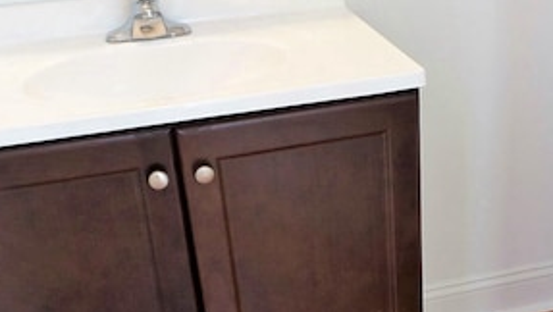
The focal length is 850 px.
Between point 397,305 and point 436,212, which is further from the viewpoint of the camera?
point 436,212

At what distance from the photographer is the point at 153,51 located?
1630mm

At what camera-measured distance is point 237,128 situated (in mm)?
1339

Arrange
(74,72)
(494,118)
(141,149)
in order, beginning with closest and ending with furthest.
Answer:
(141,149) → (74,72) → (494,118)

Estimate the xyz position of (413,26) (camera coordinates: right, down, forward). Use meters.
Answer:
(0.29, -0.28, 1.83)

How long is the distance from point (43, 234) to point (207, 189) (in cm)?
25

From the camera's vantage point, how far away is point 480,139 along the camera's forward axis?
197 centimetres

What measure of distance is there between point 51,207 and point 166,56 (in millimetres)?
420

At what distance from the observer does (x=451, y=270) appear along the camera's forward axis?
2089 mm

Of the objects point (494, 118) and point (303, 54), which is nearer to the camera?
point (303, 54)

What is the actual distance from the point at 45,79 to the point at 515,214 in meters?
1.15

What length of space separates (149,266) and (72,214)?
15 cm

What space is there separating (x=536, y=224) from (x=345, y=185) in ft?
2.85

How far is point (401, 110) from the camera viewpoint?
4.56ft

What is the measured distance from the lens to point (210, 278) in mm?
1435

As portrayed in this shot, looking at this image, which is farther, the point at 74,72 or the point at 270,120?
the point at 74,72

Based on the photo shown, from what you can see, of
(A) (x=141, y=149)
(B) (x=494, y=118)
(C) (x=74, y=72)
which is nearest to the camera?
(A) (x=141, y=149)

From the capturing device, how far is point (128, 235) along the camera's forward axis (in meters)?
1.38

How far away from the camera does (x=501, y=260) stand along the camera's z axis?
211 centimetres

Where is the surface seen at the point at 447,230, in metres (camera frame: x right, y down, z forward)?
(0.42, 0.18, 2.04)

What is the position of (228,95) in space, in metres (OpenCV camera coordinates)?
(-0.07, -0.09, 1.32)

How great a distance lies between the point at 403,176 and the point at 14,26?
30.6 inches

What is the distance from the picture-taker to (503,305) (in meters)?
2.16
